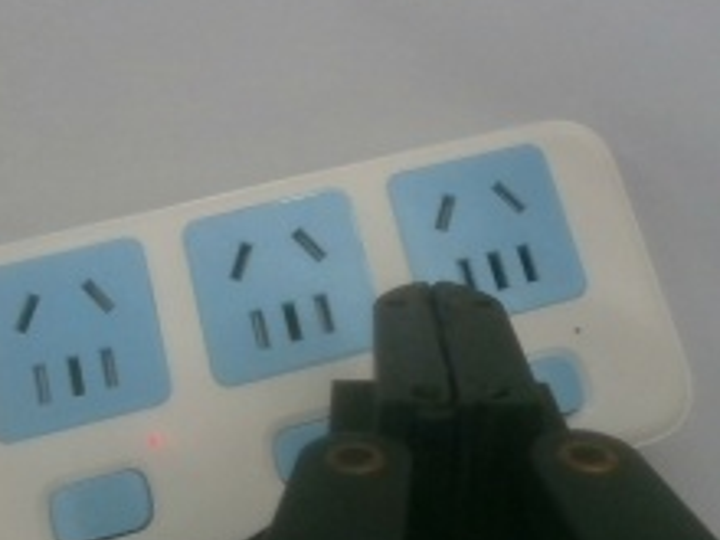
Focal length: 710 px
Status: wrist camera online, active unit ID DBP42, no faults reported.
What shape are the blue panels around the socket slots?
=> They are roughly square with rounded corners.
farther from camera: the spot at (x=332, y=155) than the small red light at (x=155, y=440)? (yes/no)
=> yes
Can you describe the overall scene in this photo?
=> A white power strip with light blue socket panels and blue buttons lies on a plain grey surface. A dark gripper with its jaws closed reaches in from the bottom of the view, covering part of the strip.
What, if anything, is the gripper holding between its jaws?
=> Nothing visible; its jaws are closed.
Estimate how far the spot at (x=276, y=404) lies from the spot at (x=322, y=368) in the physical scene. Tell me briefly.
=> Around 0.01 m.
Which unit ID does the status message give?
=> DBP42
